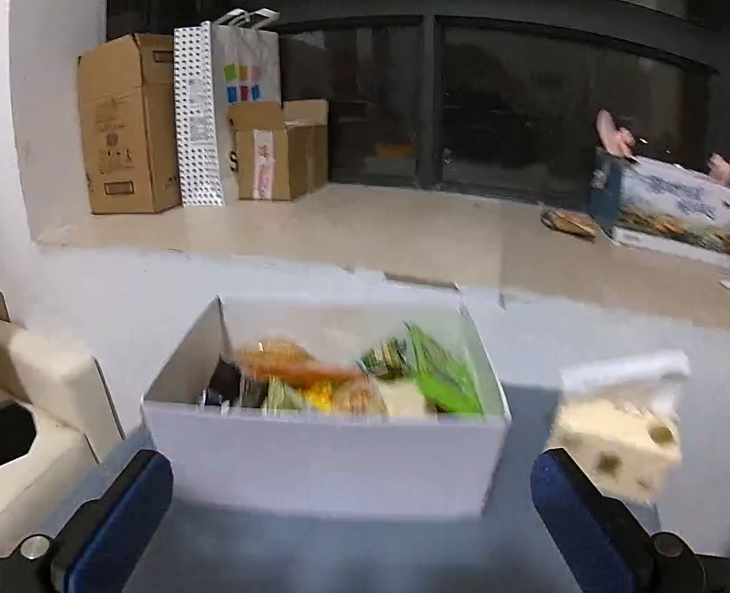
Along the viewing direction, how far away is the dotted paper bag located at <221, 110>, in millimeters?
796
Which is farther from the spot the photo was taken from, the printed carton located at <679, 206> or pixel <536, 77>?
pixel <536, 77>
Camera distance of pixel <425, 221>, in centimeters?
74.1
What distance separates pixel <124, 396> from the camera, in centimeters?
81.0
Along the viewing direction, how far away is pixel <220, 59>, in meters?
0.759
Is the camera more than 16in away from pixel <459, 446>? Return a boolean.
False
